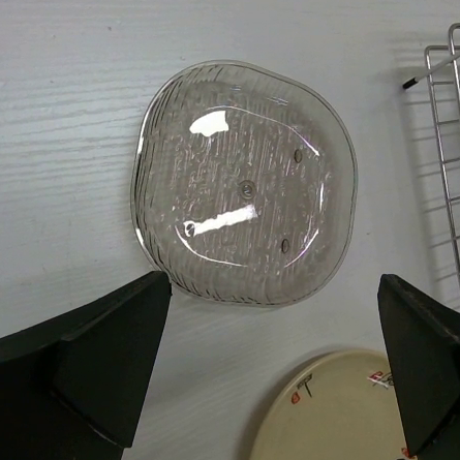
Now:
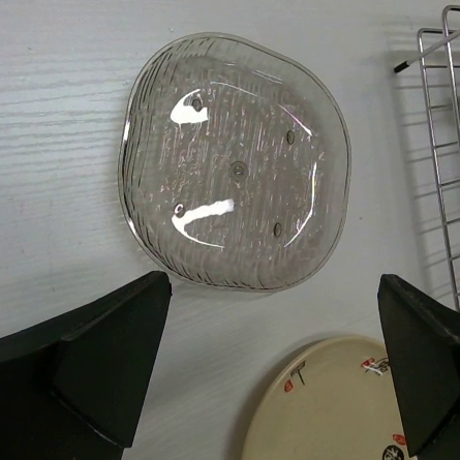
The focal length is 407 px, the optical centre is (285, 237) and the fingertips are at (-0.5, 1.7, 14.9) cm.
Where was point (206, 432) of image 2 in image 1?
[214, 441]
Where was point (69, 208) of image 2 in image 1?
[86, 228]
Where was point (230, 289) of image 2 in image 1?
[237, 305]
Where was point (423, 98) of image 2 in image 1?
[431, 114]
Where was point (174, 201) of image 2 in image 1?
[184, 220]
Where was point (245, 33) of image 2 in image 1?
[253, 58]
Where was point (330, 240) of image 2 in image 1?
[336, 255]
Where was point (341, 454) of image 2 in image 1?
out of view
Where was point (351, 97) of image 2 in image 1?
[360, 114]
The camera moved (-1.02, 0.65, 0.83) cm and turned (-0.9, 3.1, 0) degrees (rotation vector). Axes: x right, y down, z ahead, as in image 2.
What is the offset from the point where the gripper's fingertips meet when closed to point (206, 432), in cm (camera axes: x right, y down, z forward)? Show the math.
In image 1: (214, 441)
Lens distortion: small
Corrected for the turn = (214, 441) rotated by (0.9, -3.1, 0) degrees = (192, 435)
Parallax in x = 192 - 206 = -14 px
Pixels from centre = 192 - 285 = -93 px
Depth = (focal length · move right - pixels from centre · move ahead) / parallax = (407 · (-1.02) - (-93) · 0.83) / (-14) = (-415.14 - (-77.19)) / (-14) = -337.95 / (-14) = 24.1 cm
Right of the camera ≈ -4.8 cm
Down from the camera ≈ 11.7 cm
From the fingertips = (right, down, depth) - fingertips = (-4.8, 11.7, 24.1) - (-0.5, 1.7, 14.9) = (-4.3, 10.0, 9.2) cm
Is that point where the fingertips would close? no
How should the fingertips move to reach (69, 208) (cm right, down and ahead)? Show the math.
In image 1: (86, 228)
Lens distortion: small
Corrected for the turn = (86, 228) rotated by (0.9, -3.1, 0) degrees = (58, 221)
Parallax in y = 221 - 208 = 13 px
Pixels from centre = 221 - 237 = -16 px
Depth = (focal length · move down - pixels from centre · move ahead) / parallax = (407 · 0.65 - (-16) · 0.83) / 13 = (264.55 - (-13.28)) / 13 = 277.83 / 13 = 21.4 cm
Right of the camera ≈ -11.5 cm
Down from the camera ≈ -1.6 cm
From the fingertips = (right, down, depth) - fingertips = (-11.5, -1.6, 21.4) - (-0.5, 1.7, 14.9) = (-11.0, -3.3, 6.5) cm
Is that point where the fingertips would close? no
